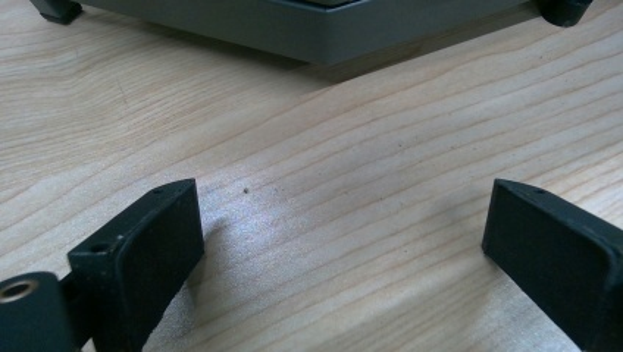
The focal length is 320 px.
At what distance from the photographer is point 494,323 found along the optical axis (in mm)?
125

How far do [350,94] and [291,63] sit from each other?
41 millimetres

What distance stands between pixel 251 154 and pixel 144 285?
0.301ft

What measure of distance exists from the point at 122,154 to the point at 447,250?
0.157 metres

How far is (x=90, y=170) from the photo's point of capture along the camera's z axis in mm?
149

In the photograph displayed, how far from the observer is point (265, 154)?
157mm

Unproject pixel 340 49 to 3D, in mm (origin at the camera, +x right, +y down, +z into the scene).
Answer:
(14, -61, 152)

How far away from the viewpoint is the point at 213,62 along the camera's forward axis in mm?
185

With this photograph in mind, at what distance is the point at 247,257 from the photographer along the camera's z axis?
0.435 feet

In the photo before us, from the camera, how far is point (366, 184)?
0.151m

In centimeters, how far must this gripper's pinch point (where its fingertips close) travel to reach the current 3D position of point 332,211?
3.2

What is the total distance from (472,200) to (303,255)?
85mm

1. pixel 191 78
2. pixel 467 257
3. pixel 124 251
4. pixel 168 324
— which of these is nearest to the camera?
pixel 124 251

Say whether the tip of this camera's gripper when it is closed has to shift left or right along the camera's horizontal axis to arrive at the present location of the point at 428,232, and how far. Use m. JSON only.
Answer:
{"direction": "right", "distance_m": 0.042}

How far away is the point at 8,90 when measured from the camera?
0.551 feet

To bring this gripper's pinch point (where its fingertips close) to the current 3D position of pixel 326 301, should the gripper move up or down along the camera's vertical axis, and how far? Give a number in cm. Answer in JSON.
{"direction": "down", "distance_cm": 4.2}

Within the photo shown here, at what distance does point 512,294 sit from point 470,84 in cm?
11.4

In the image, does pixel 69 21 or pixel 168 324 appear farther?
pixel 69 21

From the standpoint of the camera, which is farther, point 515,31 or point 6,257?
point 515,31

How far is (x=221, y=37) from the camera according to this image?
0.164 m

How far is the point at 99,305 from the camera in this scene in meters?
0.066

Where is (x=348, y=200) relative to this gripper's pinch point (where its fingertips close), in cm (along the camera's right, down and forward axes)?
(0.8, 0.4, 3.4)

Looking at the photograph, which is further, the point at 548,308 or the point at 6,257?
the point at 6,257

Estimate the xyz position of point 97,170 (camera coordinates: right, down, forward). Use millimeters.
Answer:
(-101, -3, 149)

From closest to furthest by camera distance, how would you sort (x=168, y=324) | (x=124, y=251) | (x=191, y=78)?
(x=124, y=251), (x=168, y=324), (x=191, y=78)

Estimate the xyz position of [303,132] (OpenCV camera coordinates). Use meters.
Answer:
(-0.004, -0.022, 0.163)

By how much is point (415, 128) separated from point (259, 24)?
0.094 meters
